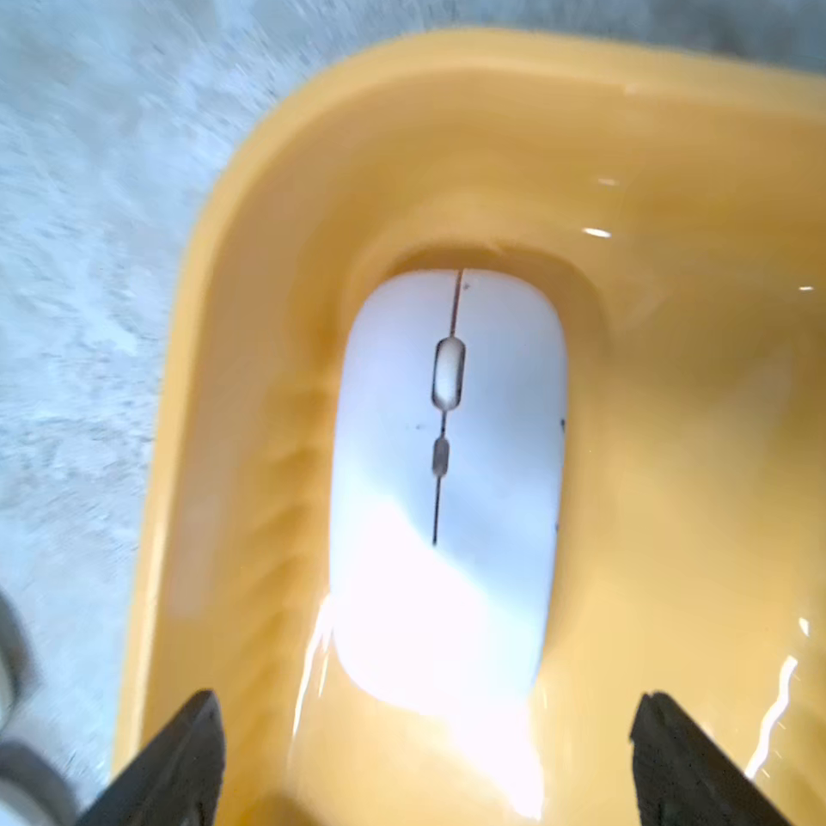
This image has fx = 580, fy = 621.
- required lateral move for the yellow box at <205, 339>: left
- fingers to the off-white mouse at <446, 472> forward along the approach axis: 0.051 metres
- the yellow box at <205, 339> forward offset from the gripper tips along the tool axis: 0.036 metres
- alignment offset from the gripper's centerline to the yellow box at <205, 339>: left: 0.039 metres; up: 0.050 metres
